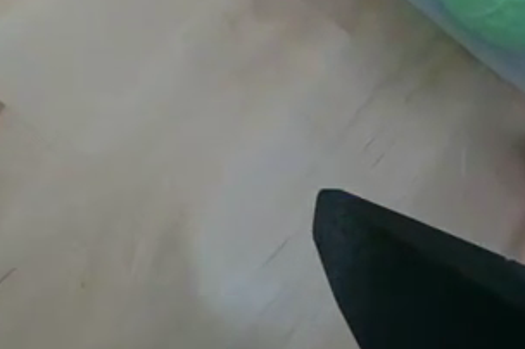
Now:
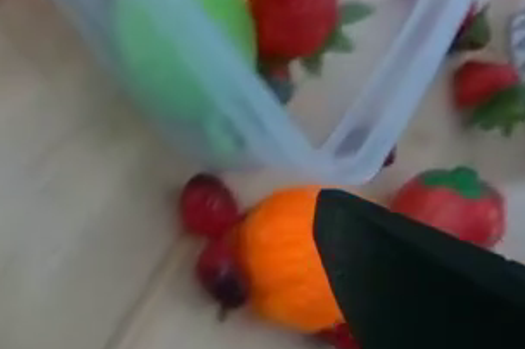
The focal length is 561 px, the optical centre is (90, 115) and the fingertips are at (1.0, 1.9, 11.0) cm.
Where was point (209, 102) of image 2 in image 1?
out of view
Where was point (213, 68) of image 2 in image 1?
out of view
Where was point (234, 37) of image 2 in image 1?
out of view
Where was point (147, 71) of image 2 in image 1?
[475, 2]
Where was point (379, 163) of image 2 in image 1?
out of view
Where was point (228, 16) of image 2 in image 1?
out of view
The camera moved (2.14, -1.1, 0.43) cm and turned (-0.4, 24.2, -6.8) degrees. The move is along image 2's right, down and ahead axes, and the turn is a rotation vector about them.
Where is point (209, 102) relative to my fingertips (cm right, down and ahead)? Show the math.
Same point in image 1: out of view, so can't triangulate
Depth ≈ 17.5 cm
Right of the camera = (x - centre x) * depth / focal length = (209 - 90) * 17.5 / 561 = 3.7 cm
Down from the camera = (y - centre y) * depth / focal length = (102 - 115) * 17.5 / 561 = -0.4 cm
From the fingertips = (right, down, depth) - fingertips = (3.7, -0.4, 17.5) - (1.0, 1.9, 11.0) = (2.7, -2.3, 6.5) cm
Between the fingers? no
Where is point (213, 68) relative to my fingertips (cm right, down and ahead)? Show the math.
Same point in image 1: out of view, so can't triangulate
Depth ≈ 15.9 cm
Right of the camera = (x - centre x) * depth / focal length = (213 - 90) * 15.9 / 561 = 3.5 cm
Down from the camera = (y - centre y) * depth / focal length = (68 - 115) * 15.9 / 561 = -1.3 cm
From the fingertips = (right, down, depth) - fingertips = (3.5, -1.3, 15.9) - (1.0, 1.9, 11.0) = (2.5, -3.2, 4.9) cm
Between the fingers? no
